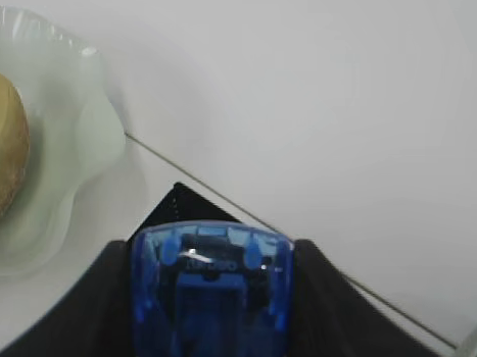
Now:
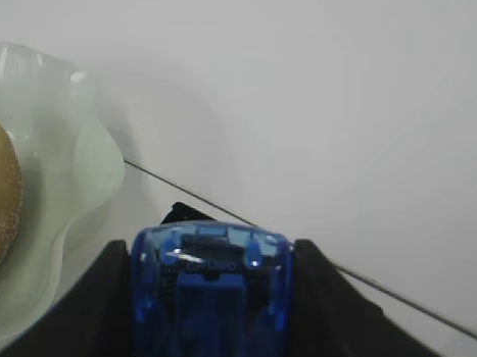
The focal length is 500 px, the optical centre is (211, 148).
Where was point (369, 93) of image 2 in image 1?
[339, 97]
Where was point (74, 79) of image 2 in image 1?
[84, 53]
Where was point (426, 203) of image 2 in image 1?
[371, 199]
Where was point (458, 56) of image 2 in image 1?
[418, 74]
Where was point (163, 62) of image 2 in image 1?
[162, 42]
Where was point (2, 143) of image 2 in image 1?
[17, 105]
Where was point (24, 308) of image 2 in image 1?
[26, 249]
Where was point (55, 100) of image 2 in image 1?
[63, 68]
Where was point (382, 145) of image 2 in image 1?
[344, 145]
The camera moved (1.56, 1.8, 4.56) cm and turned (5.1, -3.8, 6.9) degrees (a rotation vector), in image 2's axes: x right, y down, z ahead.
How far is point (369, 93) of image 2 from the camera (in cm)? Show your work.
Match in image 1: (339, 97)
Lens distortion: small
With the camera's turn undone = (339, 97) rotated by (-5.1, 3.8, -6.9) degrees = (369, 124)
Shift in y = 124 - 93 = 31 px
Pixels from centre = 124 - 148 = -24 px
Depth = (focal length · move down - pixels from centre · move ahead) / shift = (500 · 1.8 - (-24) · 4.56) / 31 = (900 - (-109.44)) / 31 = 1009.44 / 31 = 32.6 cm
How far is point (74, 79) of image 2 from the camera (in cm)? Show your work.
Match in image 1: (84, 53)
Lens distortion: small
With the camera's turn undone = (84, 53) rotated by (-5.1, 3.8, -6.9) degrees = (112, 113)
Shift in x = 112 - 74 = 38 px
Pixels from centre = 112 - 211 = -99 px
Depth = (focal length · move right - pixels from centre · move ahead) / shift = (500 · 1.56 - (-99) · 4.56) / 38 = (780 - (-451.44)) / 38 = 1231.44 / 38 = 32.4 cm
